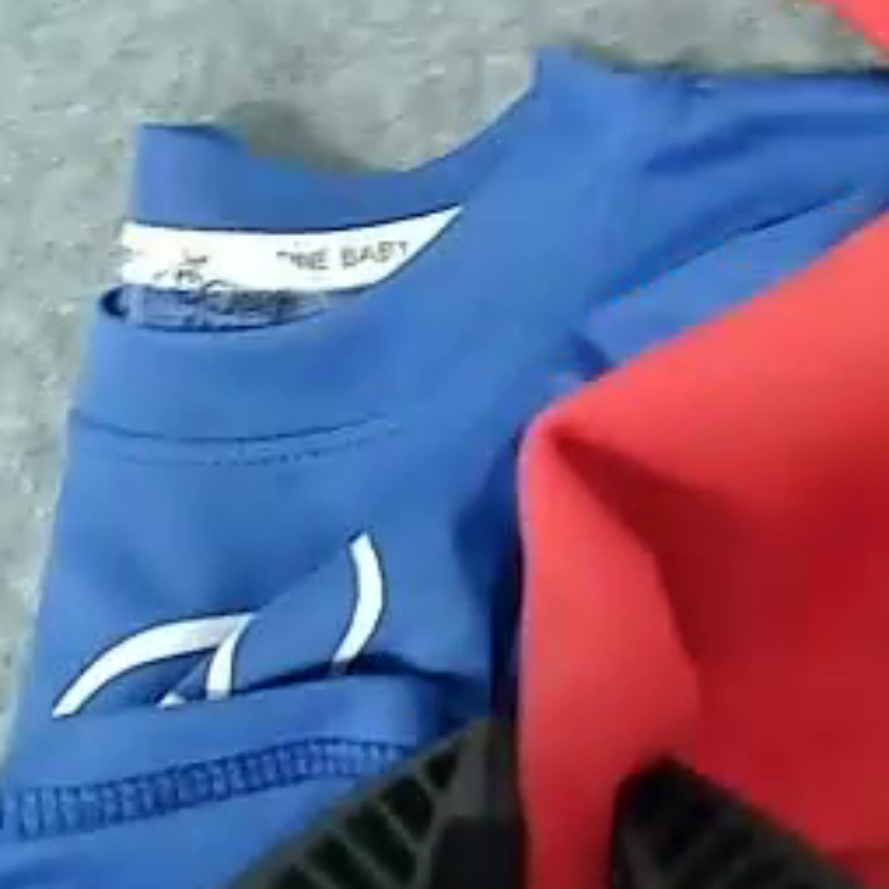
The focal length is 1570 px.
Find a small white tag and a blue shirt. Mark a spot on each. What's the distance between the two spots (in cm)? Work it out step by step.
Small white tag: at (162, 257), depth ~ 27.0 cm
Blue shirt: at (327, 351), depth ~ 26.7 cm
Gap in the image plane ~ 3.3 cm
Depth gap = 27.0 - 26.7 = 0.3 cm
Straight-line distance = sqrt(gap in the image plane**2 + depth gap**2) = sqrt(3.3**2 + 0.3**2) = 3.3 cm
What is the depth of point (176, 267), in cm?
27.0
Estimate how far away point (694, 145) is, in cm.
25.4
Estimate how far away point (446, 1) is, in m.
0.285
